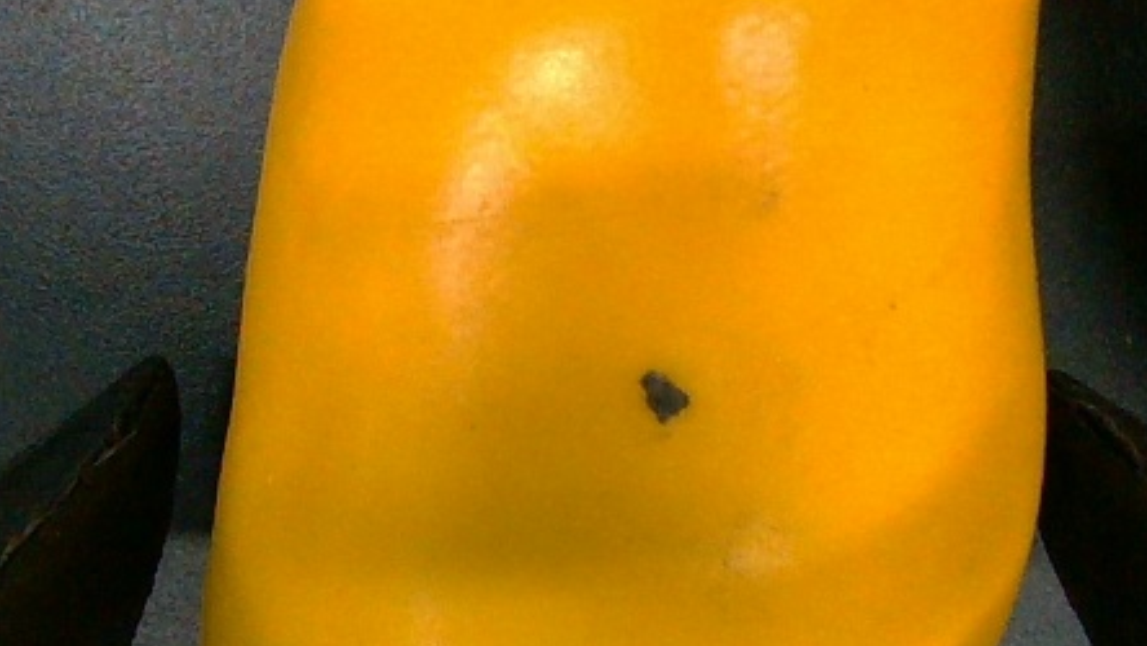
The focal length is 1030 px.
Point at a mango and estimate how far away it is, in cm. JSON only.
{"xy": [647, 135], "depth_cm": 6.5}
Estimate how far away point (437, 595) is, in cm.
6.5
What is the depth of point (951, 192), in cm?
6.8
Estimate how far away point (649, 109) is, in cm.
6.5
